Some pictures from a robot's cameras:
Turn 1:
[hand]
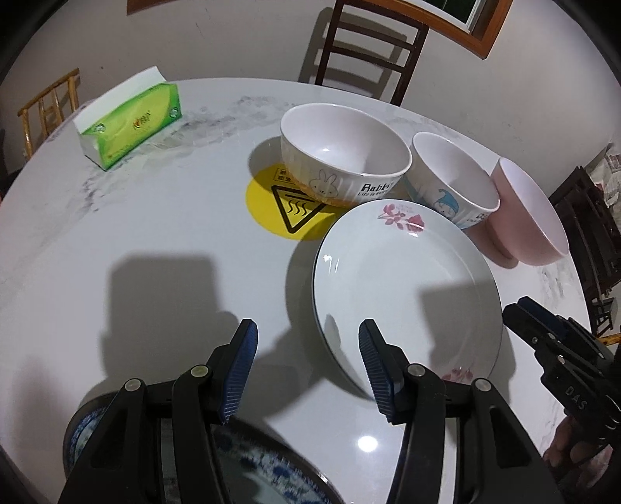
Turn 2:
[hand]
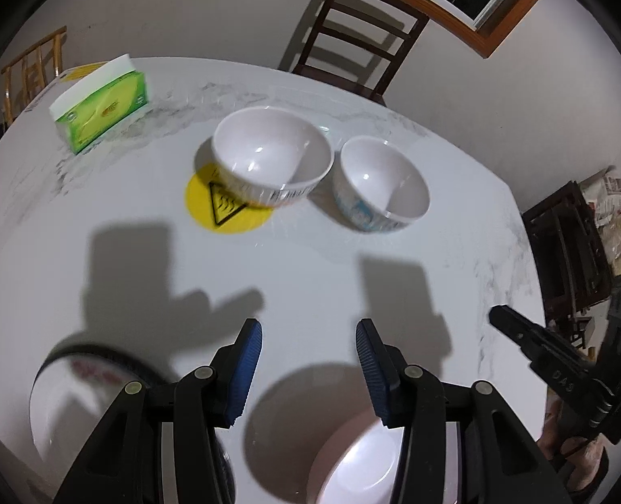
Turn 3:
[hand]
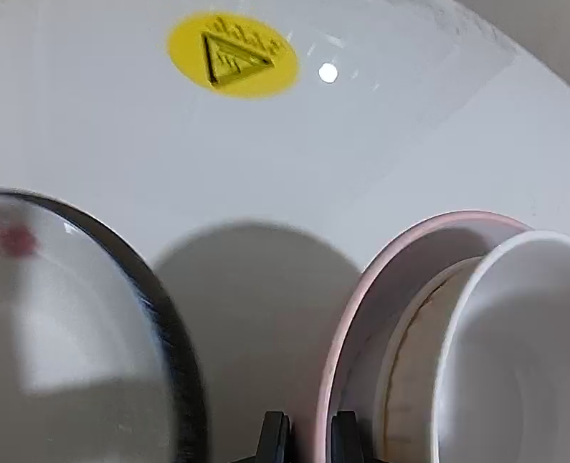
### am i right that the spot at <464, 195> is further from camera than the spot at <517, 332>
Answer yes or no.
Yes.

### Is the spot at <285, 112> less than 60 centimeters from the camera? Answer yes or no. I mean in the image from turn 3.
Yes.

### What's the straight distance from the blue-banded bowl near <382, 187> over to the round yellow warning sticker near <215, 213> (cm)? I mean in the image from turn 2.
20.8

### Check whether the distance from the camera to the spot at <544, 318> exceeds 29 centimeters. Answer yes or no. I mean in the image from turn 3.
No.

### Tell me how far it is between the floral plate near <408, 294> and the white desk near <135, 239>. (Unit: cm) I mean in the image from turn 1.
23.3

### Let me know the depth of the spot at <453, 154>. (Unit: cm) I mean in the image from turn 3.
34.6

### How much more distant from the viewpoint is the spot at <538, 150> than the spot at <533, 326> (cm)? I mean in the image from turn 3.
27.7

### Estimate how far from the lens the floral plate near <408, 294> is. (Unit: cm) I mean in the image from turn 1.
18.2

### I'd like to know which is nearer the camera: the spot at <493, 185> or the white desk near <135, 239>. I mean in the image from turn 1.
white desk near <135, 239>

